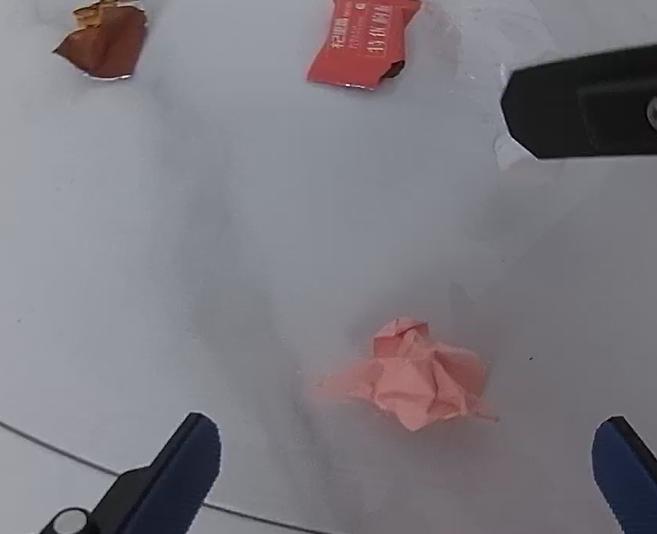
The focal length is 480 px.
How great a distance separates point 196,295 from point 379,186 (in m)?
0.10

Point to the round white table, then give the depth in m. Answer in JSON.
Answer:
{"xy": [22, 257], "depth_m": 0.195}

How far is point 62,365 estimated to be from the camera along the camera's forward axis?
179mm

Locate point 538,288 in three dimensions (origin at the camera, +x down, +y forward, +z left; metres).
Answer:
(0.010, 0.221, -0.103)

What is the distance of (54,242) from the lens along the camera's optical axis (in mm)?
201

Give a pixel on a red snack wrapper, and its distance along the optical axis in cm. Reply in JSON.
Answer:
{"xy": [361, 37], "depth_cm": 25.5}

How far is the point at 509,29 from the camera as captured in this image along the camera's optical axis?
31.0 cm

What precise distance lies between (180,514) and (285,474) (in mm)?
92

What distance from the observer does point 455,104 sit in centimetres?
26.4

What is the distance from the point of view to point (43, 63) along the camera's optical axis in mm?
245

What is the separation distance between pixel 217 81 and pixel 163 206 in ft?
0.27

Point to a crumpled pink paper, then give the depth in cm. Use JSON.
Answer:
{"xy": [417, 373], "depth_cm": 18.3}

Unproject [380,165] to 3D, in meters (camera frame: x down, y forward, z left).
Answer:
(-0.051, 0.238, -0.025)

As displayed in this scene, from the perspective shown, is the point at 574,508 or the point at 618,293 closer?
the point at 574,508

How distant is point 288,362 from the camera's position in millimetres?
192

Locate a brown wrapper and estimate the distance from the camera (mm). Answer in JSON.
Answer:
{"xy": [106, 37], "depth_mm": 238}

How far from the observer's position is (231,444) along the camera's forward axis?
0.578ft

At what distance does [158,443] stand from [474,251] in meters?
0.17

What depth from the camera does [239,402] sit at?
183 mm

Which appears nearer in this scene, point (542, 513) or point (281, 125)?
point (542, 513)
